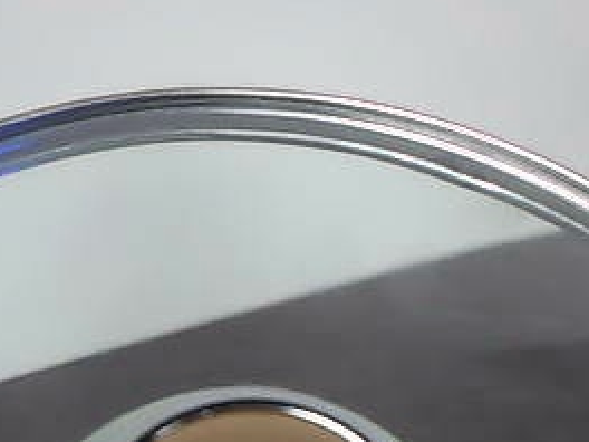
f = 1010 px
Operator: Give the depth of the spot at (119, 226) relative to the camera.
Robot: ~79.3 centimetres.
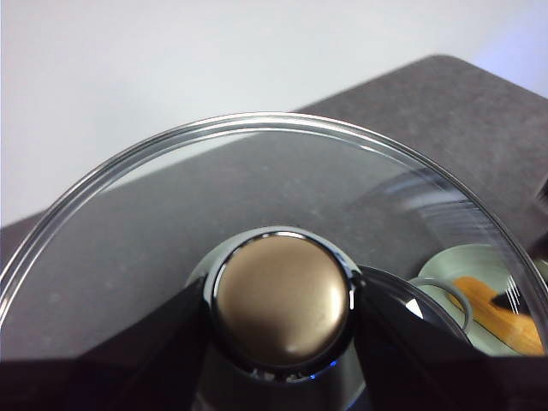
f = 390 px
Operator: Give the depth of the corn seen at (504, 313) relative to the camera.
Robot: ~45.8 centimetres.
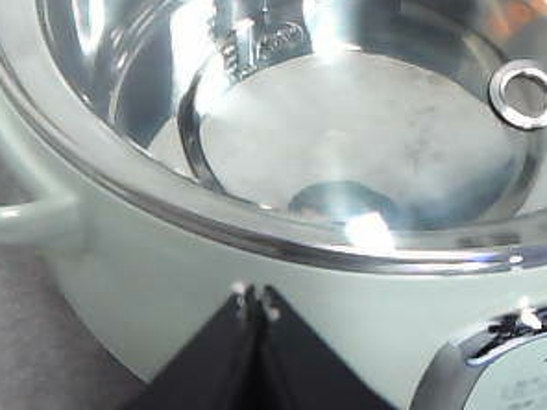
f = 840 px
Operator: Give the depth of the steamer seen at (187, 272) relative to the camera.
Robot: ~19.7 centimetres.
